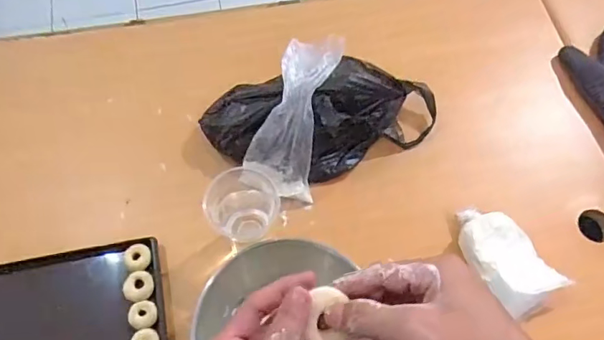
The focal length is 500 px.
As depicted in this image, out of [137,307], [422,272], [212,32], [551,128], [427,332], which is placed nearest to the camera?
[427,332]

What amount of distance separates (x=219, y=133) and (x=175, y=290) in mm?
227

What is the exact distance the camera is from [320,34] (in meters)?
0.909

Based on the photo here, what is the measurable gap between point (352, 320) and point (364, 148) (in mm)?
467

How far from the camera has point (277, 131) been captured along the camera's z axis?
2.200 feet

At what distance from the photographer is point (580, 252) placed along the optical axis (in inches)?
28.46

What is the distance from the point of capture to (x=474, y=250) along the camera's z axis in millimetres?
652

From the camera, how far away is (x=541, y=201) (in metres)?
0.753

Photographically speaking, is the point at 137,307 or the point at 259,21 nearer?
the point at 137,307

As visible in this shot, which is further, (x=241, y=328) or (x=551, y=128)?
(x=551, y=128)

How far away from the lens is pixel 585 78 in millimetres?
786

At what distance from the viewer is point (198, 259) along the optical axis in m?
0.705

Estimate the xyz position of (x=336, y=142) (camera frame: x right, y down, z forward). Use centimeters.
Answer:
(4.9, -3.9, 70.1)

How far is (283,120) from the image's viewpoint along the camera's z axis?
0.660 meters

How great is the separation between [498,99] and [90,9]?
1607mm

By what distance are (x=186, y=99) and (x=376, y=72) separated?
312 millimetres

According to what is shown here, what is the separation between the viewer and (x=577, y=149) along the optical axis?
75.1 cm

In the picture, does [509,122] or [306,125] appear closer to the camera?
[306,125]

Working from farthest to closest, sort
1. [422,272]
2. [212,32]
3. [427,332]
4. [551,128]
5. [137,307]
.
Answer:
[212,32] > [551,128] > [137,307] > [422,272] > [427,332]

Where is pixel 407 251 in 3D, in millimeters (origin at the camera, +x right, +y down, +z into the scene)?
(157, 121, 740)

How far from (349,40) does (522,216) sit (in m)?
0.423

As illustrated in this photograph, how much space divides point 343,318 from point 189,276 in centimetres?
42.7

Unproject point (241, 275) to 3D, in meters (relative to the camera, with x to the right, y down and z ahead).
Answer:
(-0.076, 0.132, 0.625)
